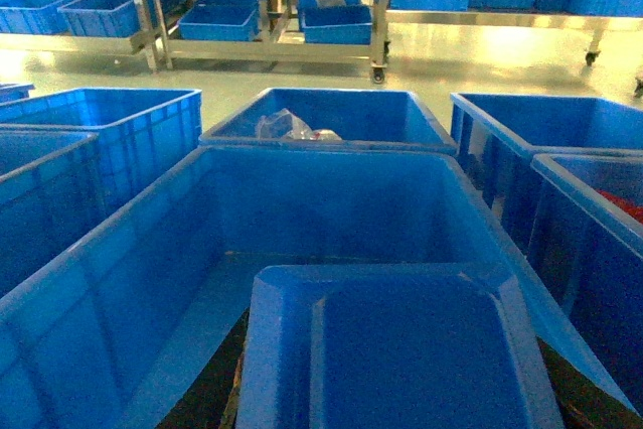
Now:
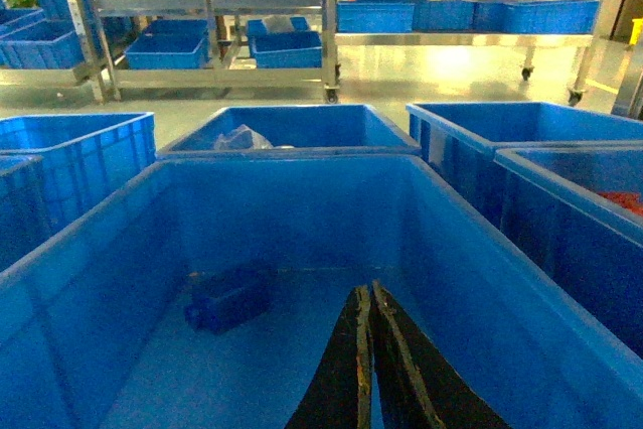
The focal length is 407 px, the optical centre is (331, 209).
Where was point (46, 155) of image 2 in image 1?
[102, 132]
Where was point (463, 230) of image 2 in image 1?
[484, 242]
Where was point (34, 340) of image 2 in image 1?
[87, 313]
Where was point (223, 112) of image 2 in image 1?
[267, 93]
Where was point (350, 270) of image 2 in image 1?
[377, 262]
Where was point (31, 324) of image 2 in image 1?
[85, 299]
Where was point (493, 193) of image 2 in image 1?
[528, 198]
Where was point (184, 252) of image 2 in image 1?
[221, 232]
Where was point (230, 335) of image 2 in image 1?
hidden
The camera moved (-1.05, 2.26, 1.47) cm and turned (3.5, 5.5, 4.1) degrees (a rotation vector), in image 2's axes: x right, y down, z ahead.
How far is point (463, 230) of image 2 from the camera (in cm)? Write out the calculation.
Same point in image 1: (484, 242)
Lens distortion: small
With the camera's turn undone = (484, 242) rotated by (-3.5, -5.5, -4.1) degrees = (444, 256)
Disparity in y = 256 - 230 = 26 px
Pixels from centre = 256 - 209 = 47 px
Depth = (focal length · move down - pixels from centre · move ahead) / disparity = (407 · 2.26 - 47 · 1.47) / 26 = (919.82 - 69.09) / 26 = 850.73 / 26 = 32.7 cm
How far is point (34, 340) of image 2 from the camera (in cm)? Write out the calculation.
Same point in image 1: (87, 313)
Lens distortion: small
With the camera's turn undone = (87, 313) rotated by (-3.5, -5.5, -4.1) degrees = (35, 368)
Disparity in y = 368 - 340 = 28 px
Pixels from centre = 368 - 209 = 159 px
Depth = (focal length · move down - pixels from centre · move ahead) / disparity = (407 · 2.26 - 159 · 1.47) / 28 = (919.82 - 233.73) / 28 = 686.09 / 28 = 24.5 cm
